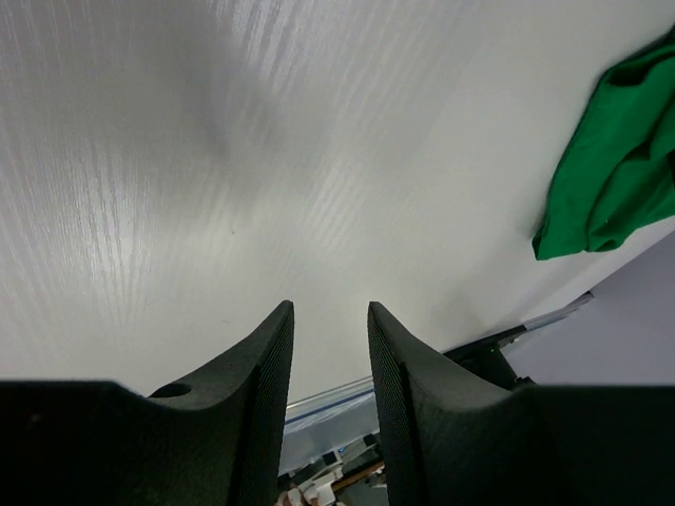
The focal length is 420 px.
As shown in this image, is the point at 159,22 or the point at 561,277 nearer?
the point at 159,22

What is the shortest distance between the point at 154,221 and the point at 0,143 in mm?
49

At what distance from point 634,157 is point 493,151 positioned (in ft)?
0.339

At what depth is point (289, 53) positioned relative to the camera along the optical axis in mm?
113

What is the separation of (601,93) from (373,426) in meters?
0.859

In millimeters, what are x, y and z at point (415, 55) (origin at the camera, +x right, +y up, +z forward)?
(25, 64, 132)

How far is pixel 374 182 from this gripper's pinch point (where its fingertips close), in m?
0.061

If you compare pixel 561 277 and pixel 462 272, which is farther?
pixel 561 277

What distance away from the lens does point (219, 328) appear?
0.227 metres

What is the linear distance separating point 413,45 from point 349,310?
0.635ft

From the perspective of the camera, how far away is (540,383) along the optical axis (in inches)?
36.43

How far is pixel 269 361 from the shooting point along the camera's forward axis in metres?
0.090

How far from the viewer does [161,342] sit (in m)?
0.212

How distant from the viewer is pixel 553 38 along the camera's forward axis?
0.153 meters

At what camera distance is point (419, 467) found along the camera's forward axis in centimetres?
6.3

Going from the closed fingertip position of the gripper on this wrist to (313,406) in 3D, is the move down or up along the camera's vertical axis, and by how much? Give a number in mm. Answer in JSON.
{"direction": "down", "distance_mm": 161}

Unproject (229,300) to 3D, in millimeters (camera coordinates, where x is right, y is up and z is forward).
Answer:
(-55, -23, 208)

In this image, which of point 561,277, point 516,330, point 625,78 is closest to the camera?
point 625,78

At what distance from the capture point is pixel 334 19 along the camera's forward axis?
110mm

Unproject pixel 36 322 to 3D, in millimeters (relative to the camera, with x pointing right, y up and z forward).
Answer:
(-117, -26, 158)

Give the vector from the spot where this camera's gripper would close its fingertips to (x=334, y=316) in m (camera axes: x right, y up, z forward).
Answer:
(0.001, -0.024, 0.138)

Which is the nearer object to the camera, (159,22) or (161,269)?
(159,22)

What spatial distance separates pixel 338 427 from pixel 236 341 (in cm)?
51.2

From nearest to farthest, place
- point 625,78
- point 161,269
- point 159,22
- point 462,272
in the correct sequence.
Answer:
point 159,22 → point 161,269 → point 625,78 → point 462,272

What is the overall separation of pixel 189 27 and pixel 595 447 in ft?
0.358

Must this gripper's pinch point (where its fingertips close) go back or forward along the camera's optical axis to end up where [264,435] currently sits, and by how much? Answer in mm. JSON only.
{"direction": "back", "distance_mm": 70}

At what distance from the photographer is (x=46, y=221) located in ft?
0.404
